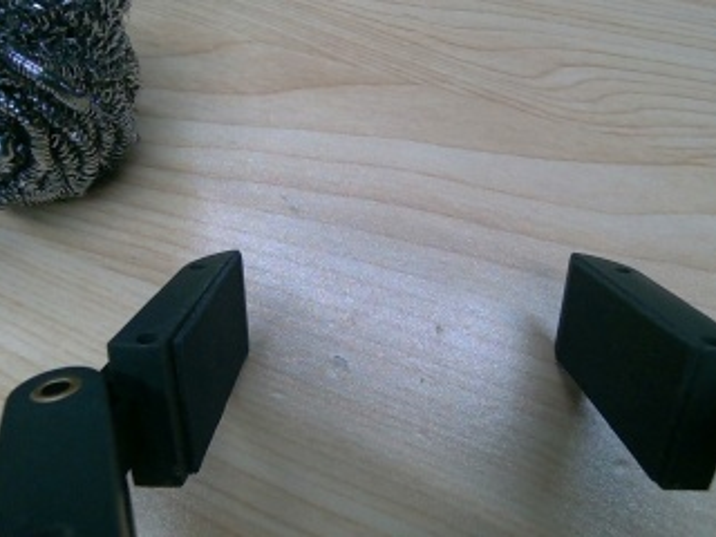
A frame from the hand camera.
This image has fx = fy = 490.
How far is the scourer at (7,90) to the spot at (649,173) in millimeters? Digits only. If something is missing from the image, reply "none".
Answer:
149
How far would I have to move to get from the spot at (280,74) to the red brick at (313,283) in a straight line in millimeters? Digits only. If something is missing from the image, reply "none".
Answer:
none
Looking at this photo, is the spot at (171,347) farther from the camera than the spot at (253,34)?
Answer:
No
